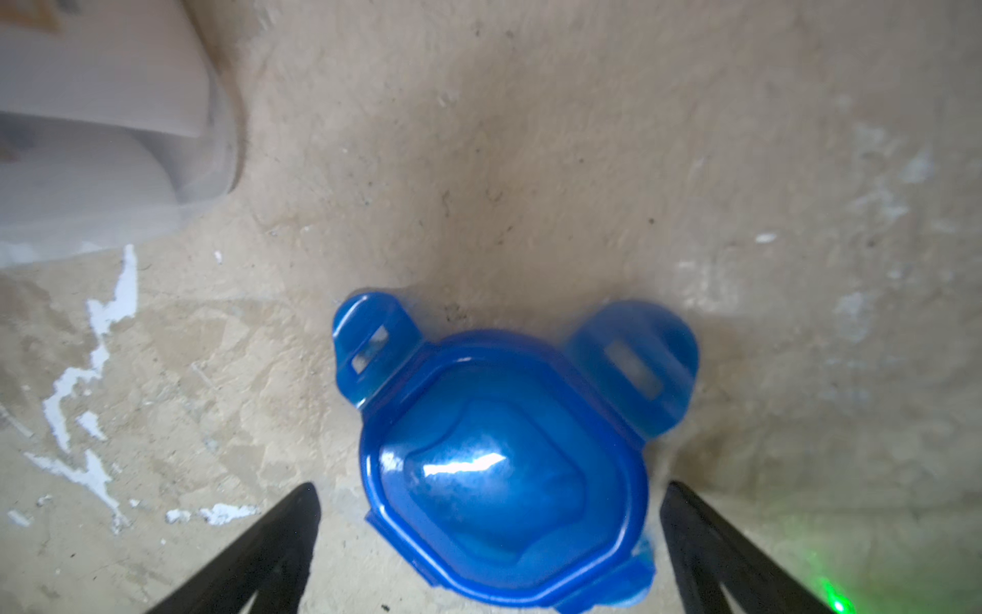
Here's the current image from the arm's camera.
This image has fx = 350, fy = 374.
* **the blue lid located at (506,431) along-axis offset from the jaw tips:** 1 centimeter
